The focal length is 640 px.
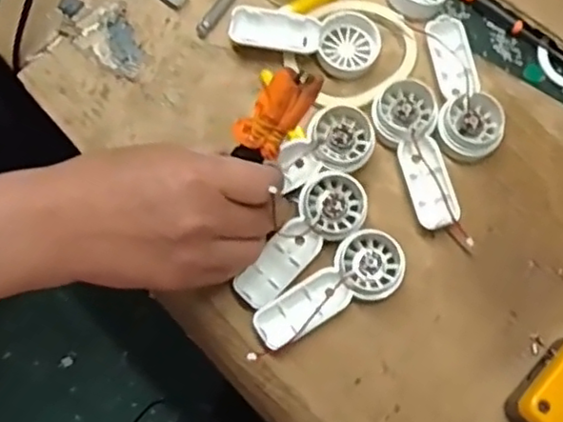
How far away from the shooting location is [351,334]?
43.5 cm

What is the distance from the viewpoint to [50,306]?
1.131 meters

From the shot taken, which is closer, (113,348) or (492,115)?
(492,115)

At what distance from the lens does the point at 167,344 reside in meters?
1.115

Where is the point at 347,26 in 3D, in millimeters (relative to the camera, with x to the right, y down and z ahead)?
(52, -143, 496)

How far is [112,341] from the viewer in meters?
1.126

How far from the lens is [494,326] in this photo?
434 millimetres

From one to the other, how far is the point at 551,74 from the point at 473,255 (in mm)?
165

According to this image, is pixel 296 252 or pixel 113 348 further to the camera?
pixel 113 348

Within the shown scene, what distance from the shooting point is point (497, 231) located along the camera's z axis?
1.482 ft

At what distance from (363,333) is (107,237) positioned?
0.184 meters

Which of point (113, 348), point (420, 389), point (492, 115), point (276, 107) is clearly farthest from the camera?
point (113, 348)

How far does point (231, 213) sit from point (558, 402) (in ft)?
0.739

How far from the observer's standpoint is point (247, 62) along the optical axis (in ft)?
1.662

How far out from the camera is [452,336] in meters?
0.434

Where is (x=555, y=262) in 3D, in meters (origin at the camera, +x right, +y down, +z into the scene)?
(0.198, 0.037, 0.445)

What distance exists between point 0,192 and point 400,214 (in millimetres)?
261

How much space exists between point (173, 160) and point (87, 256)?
7.4 centimetres

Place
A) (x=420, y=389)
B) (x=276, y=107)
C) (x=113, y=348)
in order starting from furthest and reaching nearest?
(x=113, y=348) → (x=420, y=389) → (x=276, y=107)

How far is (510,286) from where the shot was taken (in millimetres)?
441

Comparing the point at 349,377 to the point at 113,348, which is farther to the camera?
the point at 113,348

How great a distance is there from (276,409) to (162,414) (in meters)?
0.716

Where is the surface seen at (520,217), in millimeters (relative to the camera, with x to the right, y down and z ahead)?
(175, 5, 455)
